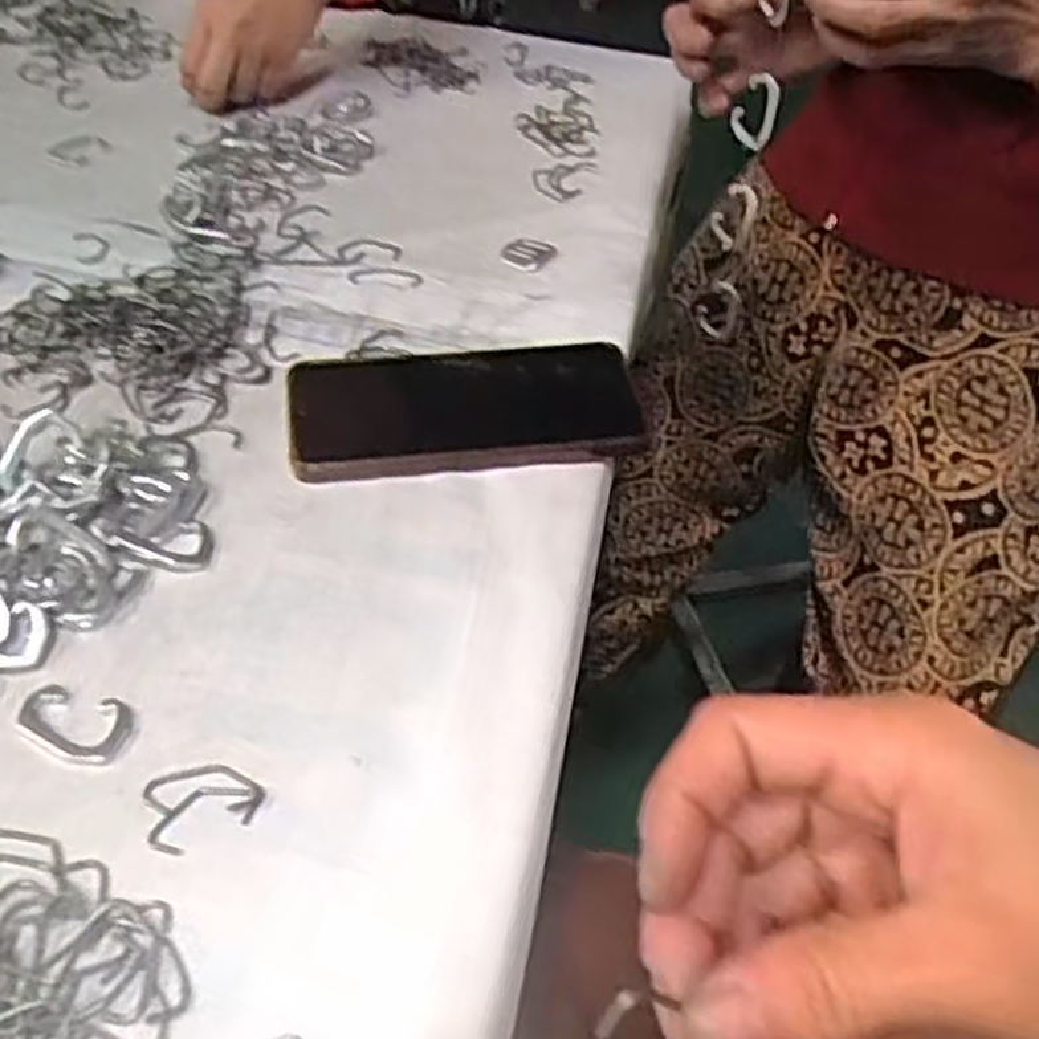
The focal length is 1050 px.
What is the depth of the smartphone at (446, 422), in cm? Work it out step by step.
Edges: (287, 424), (639, 401)
Physical size across the line of sight ≈ 17.0 cm
Apparent size = sqrt((639 - 287)^2 + (424 - 401)^2) = 353 px
Distance from the camera = focal length * physical size / apparent size = 1050 * 17.0 / 353 = 50.6 cm
